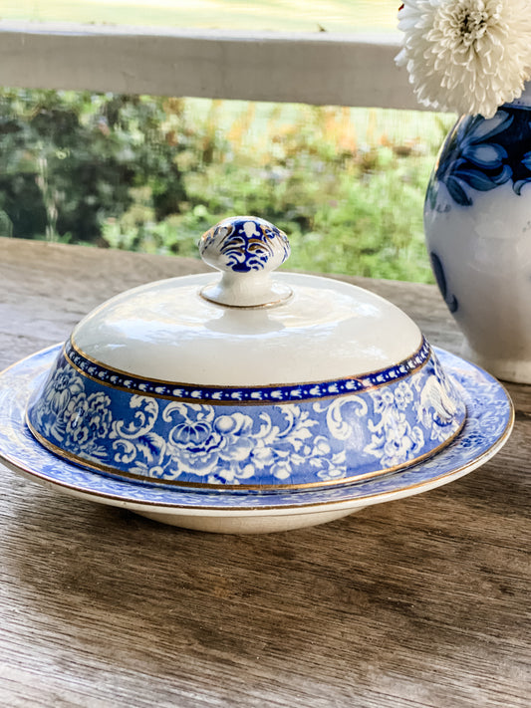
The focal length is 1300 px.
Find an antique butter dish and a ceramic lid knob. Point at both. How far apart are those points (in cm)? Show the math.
Antique butter dish: at (245, 377), depth ≈ 47.7 cm
Ceramic lid knob: at (245, 262), depth ≈ 51.2 cm
Difference in the image plane ≈ 4.5 cm
Depth difference = 51.2 - 47.7 = 3.5 cm
Distance = sqrt(difference in the image plane^2 + depth difference^2) = sqrt(4.5^2 + 3.5^2) = 5.7 cm
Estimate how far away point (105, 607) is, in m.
0.46
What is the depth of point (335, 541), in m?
0.50
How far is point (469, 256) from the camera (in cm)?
64.1
